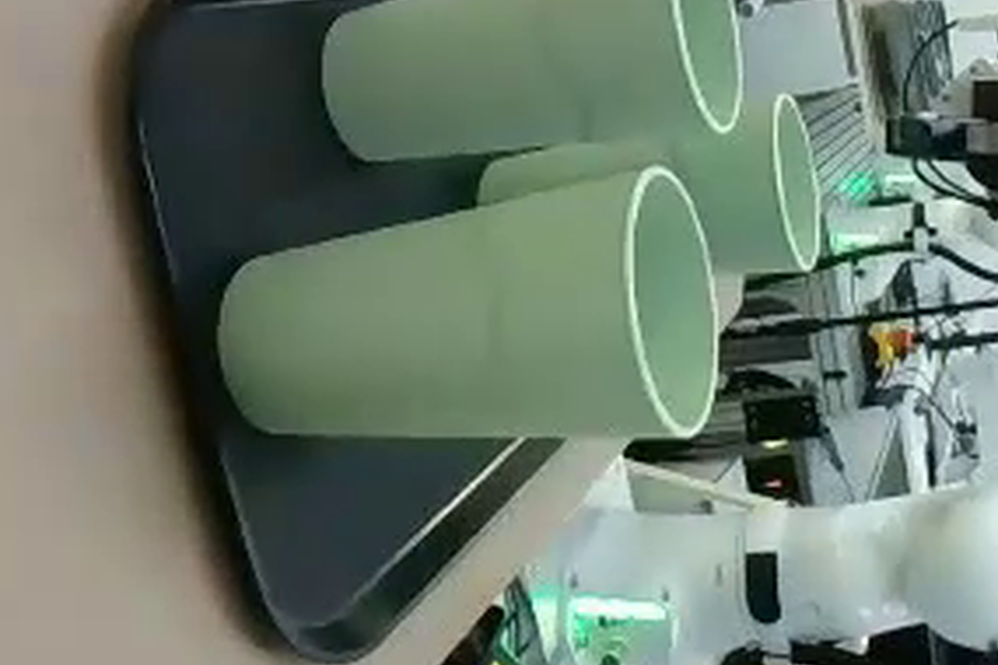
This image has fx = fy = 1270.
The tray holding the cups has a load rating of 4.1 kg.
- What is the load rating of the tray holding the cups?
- 4.1 kg
- I'd like to know the width of the cups at pixel (481,306). Round it. Don't use digits.
- three inches
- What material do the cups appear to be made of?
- Apparently plastic
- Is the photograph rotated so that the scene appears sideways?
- Yes, the scene appears turned on its side.
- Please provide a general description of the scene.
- Three green cups with pale rims stand on a dark tray, which rests on a beige surface, and the view is turned sideways. Behind them is a cluttered workspace with cables, assorted equipment and green lights. A large white, rounded piece of machinery is also visible.
- How much length does the cups at pixel (481,306) have? Round it. Don't use digits.
- seven inches
